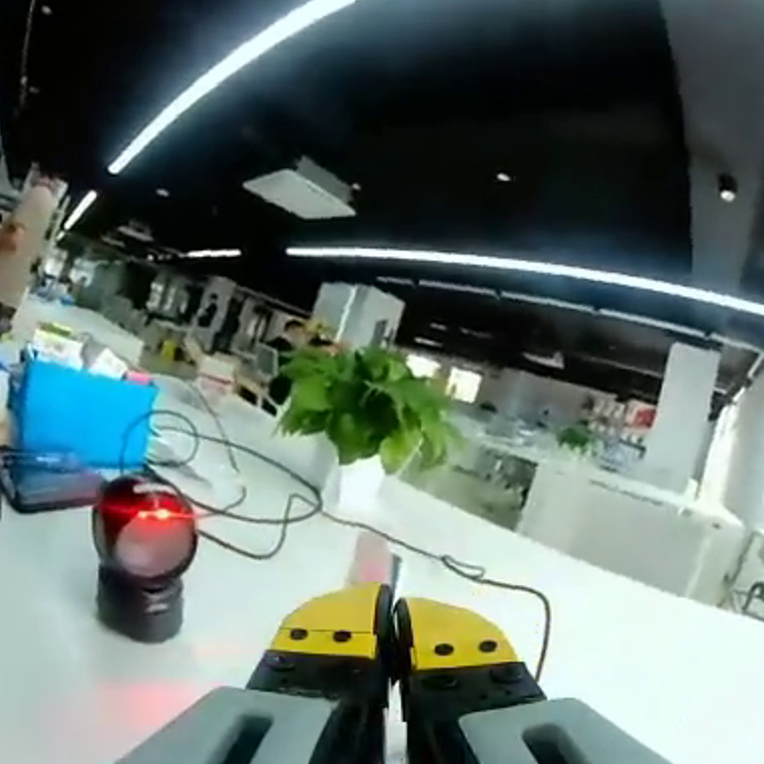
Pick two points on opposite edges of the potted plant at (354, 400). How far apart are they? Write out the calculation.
Real span ≈ 24.6 cm
Endpoints: (327, 351), (396, 473)
Span in the image = √((396 - 327)² + (473 - 351)²) = 140 px
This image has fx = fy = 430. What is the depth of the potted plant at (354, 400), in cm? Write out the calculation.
Depth = focal length · real span / span in the image = 430 · 24.6 / 140 = 75.6 cm
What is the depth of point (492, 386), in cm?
525.4
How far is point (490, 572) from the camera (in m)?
0.65
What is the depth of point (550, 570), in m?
0.71
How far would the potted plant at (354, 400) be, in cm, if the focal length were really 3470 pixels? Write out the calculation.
Depth = focal length · real span / span in the image = 3470 · 24.6 / 140 = 609.7 cm
